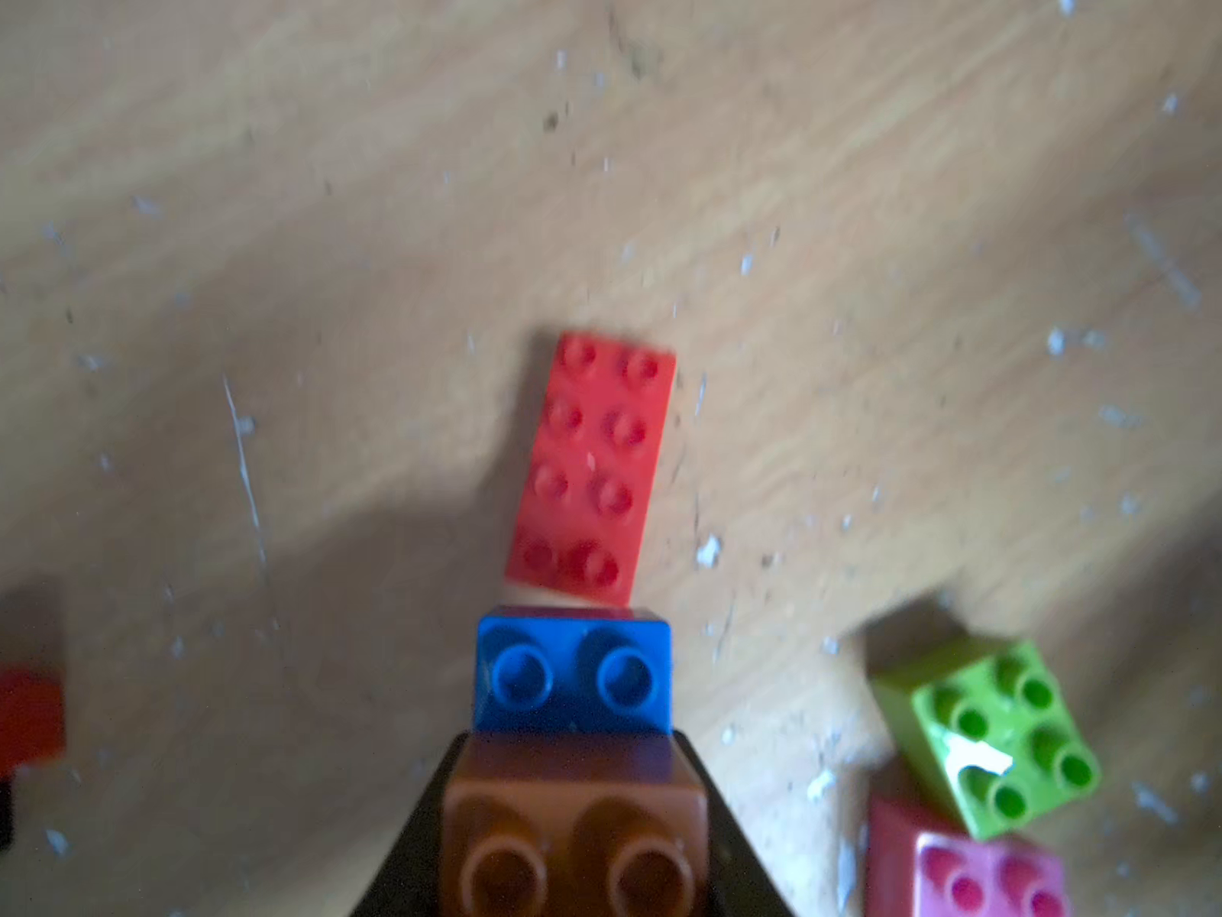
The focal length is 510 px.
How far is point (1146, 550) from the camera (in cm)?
14.0
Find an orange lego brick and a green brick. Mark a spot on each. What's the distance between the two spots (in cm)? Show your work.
Orange lego brick: pixel (575, 826), depth: about 6.5 cm
Green brick: pixel (982, 727), depth: about 11.4 cm
Gap in the image plane: about 9.3 cm
Depth gap = 11.4 - 6.5 = 4.9 cm
Distance = sqrt(gap in the image plane^2 + depth gap^2) = sqrt(9.3^2 + 4.9^2) = 10.5 cm
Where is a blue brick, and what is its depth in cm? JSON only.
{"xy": [565, 673], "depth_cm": 8.4}
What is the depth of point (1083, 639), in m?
0.137
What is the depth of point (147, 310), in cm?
15.8
